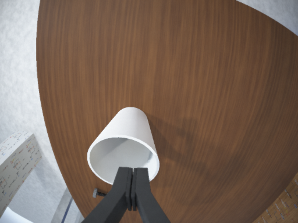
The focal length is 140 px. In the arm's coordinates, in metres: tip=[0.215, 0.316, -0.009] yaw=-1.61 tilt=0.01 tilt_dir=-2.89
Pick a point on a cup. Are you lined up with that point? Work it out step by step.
Cup: pixel (124, 147)
Spot straight below the gripper: (138, 133)
Gap right in the picture ≈ -0.029 m
Gap up in the picture ≈ -0.064 m
Picture right, in the arm's axes = (cos(yaw), sin(yaw)) = (cos(-1.61), sin(-1.61)) = (-0.039, -0.999)
Picture up, in the arm's axes = (-sin(yaw), cos(yaw)) = (0.999, -0.039)
Move = gap right × picture right + gap up × picture up = -0.029 × (-0.039, -0.999) + (-0.064) × (0.999, -0.039) = (-0.063, 0.031) m
Target = tip + move = (0.215, 0.316) + (-0.063, 0.031) = (0.152, 0.347) m
Distance to move = √((-0.063)² + 0.031²) = 0.070 m
Lined up (within 0.02 m)? 0.070 ≥ 0.02, so no
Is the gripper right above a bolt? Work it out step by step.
Bolt: pixel (96, 193)
Spot straight below the gripper: (138, 133)
Gap right in the picture ≈ -0.124 m
Gap up in the picture ≈ -0.249 m
Picture right, in the arm's axes = (cos(yaw), sin(yaw)) = (cos(-1.61), sin(-1.61)) = (-0.039, -0.999)
Picture up, in the arm's axes = (-sin(yaw), cos(yaw)) = (0.999, -0.039)
Move = gap right × picture right + gap up × picture up = -0.124 × (-0.039, -0.999) + (-0.249) × (0.999, -0.039) = (-0.244, 0.134) m
Target = tip + move = (0.215, 0.316) + (-0.244, 0.134) = (-0.029, 0.450) m
Distance to move = √((-0.244)² + 0.134²) = 0.278 m
Lined up (within 0.02 m)? 0.278 ≥ 0.02, so no
